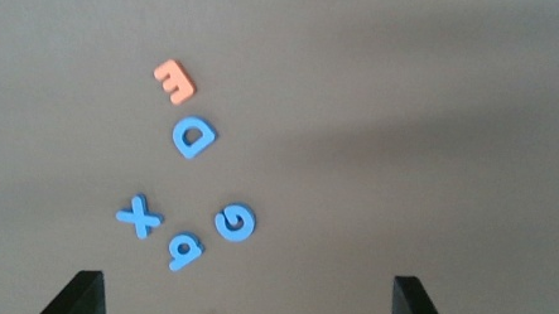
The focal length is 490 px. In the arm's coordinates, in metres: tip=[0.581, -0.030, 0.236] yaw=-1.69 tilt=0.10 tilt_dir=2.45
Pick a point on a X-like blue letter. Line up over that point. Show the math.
X-like blue letter: pixel (138, 216)
Going straight down, the gripper lands at: (283, 139)
Offset right in the image ~ -0.125 m
Offset up in the image ~ -0.065 m
Image right, in the arm's axes = (cos(yaw), sin(yaw)) = (cos(-1.69), sin(-1.69)) = (-0.119, -0.993)
Image up, in the arm's axes = (-sin(yaw), cos(yaw)) = (0.993, -0.119)
Move = offset right * image right + offset up * image up = -0.125 * (-0.119, -0.993) + (-0.065) * (0.993, -0.119) = (-0.050, 0.132) m
Goal = tip + move = (0.581, -0.030) + (-0.050, 0.132) = (0.531, 0.102) m
Distance to move = sqrt((-0.050)**2 + 0.132**2) = 0.141 m
Lined up already (within 0.02 m)? 0.141 >= 0.02, so no
